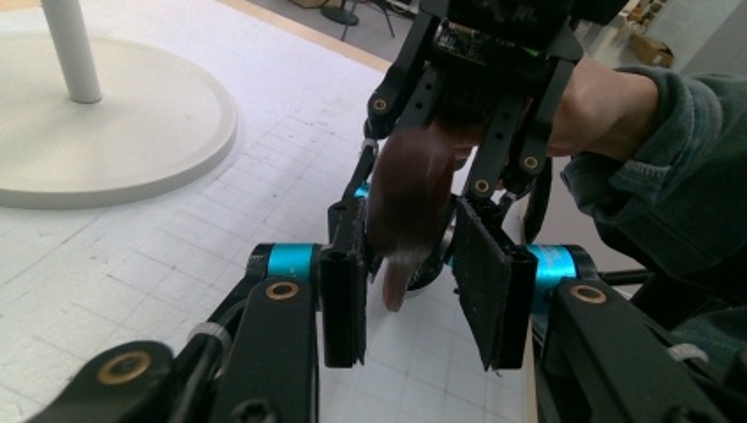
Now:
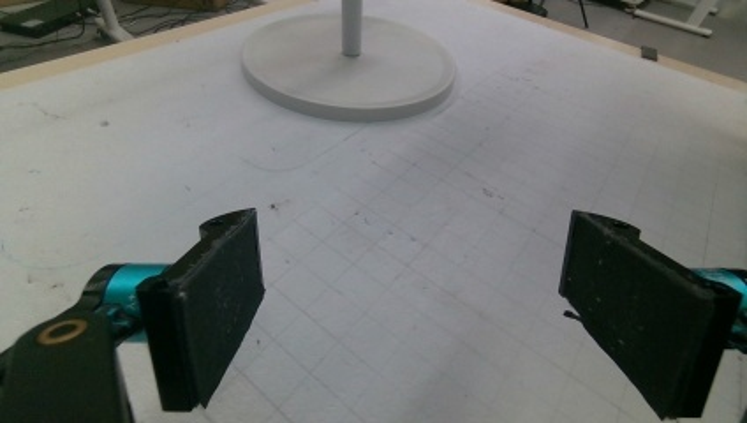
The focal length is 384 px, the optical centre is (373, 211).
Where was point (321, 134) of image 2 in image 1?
[20, 238]
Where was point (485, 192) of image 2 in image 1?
hidden
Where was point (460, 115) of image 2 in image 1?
[242, 180]
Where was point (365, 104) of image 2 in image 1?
[99, 183]
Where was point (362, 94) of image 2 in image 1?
[95, 165]
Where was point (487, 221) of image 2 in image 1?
hidden
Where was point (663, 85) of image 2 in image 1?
hidden
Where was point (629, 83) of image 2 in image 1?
hidden
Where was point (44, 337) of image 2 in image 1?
on the gripper
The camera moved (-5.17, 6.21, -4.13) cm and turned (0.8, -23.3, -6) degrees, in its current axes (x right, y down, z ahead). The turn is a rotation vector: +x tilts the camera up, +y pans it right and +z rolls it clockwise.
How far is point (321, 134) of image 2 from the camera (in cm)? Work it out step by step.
In image 1: (20, 238)
Lens distortion: small
With the camera's turn undone = (20, 238) rotated by (-0.8, 23.3, 6) degrees = (237, 215)
Disparity in x = 237 - 321 = -84 px
Pixels from centre = 237 - 373 = -136 px
Depth = (focal length * move right - pixels from centre * move ahead) / disparity = (384 * (-5.17) - (-136) * (-4.13)) / (-84) = (-1985.28 - 561.68) / (-84) = -2546.96 / (-84) = 30.3 cm
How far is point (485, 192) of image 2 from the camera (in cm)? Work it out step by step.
In image 1: hidden, so can't triangulate
Estimated depth ~ 26.9 cm
